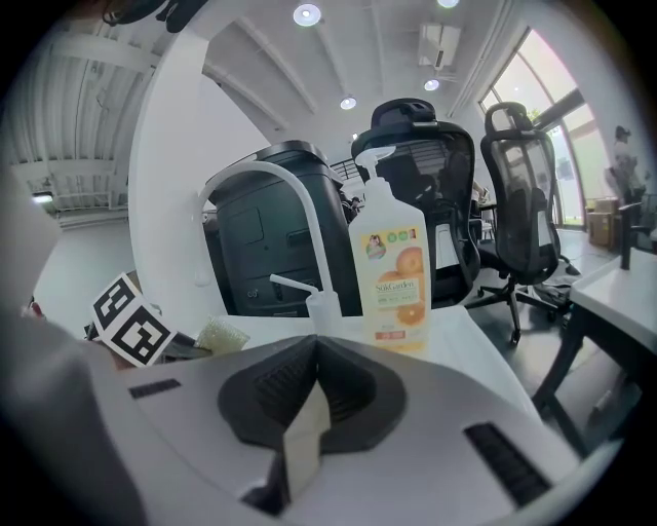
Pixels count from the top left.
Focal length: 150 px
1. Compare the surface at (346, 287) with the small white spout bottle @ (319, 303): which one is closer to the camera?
The small white spout bottle @ (319, 303)
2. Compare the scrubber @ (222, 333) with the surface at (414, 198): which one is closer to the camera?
The scrubber @ (222, 333)
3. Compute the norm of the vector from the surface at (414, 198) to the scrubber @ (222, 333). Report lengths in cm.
Approx. 69.3 centimetres
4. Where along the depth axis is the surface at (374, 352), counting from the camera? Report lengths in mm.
Approx. 80 millimetres
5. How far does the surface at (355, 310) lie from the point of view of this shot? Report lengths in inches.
Approx. 21.3 inches
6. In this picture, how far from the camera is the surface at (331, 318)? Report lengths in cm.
Approx. 24.2 centimetres
